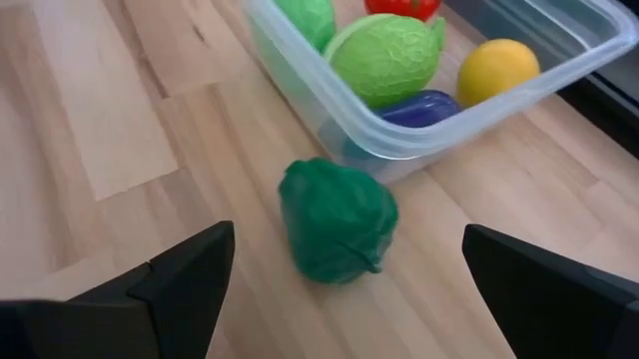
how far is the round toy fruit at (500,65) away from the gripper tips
Distance is 14.6 cm.
